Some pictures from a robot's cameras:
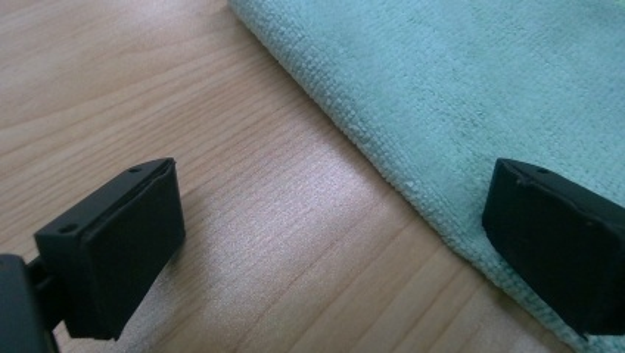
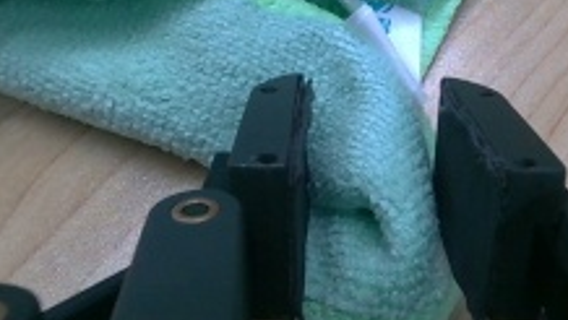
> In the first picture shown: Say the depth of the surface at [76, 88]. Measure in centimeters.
about 11.5 cm
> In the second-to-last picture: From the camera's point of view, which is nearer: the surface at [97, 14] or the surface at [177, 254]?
the surface at [177, 254]
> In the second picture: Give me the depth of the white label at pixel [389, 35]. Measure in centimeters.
about 10.9 cm
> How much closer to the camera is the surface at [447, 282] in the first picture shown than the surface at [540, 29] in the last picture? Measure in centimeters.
4.1 cm
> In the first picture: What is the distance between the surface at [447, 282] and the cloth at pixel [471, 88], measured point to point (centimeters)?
about 6.2 cm
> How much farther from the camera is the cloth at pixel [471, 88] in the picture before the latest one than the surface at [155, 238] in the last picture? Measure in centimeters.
3.7 cm
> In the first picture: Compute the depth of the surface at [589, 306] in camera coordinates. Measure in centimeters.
about 6.1 cm
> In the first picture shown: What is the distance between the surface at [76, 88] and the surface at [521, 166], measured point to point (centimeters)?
about 14.5 cm
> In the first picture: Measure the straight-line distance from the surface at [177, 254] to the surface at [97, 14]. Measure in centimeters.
about 10.7 cm
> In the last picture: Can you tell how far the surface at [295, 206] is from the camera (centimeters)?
about 7.6 cm
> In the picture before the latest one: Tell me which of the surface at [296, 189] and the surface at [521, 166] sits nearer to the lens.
the surface at [521, 166]
